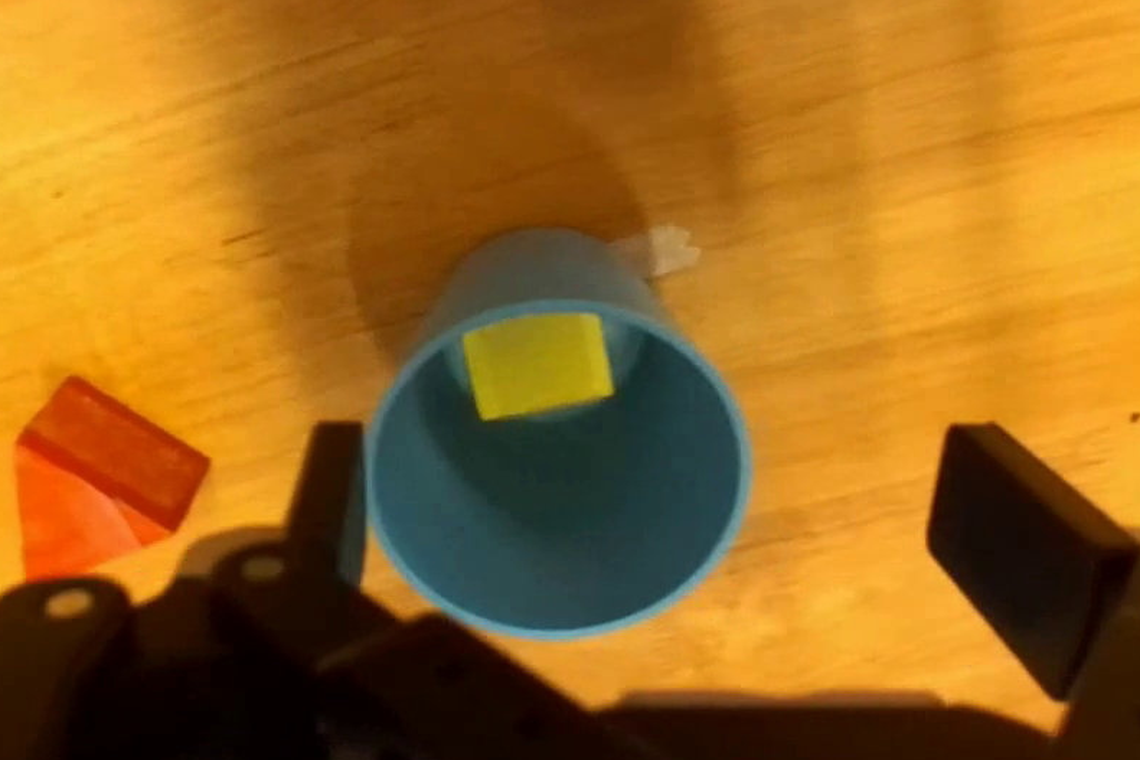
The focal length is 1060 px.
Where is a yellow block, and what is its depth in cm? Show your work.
Position in the image: (541, 365)
Edge pixels: (469, 379), (607, 349)
Apparent span = sqrt((607 - 469)^2 + (379 - 349)^2) = 141 px
Real span: about 3.3 cm
Distance = focal length * real span / apparent span = 1060 * 3.3 / 141 = 24.8 cm
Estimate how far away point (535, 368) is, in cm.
24.9
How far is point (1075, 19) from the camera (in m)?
0.26
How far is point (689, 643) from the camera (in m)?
0.34
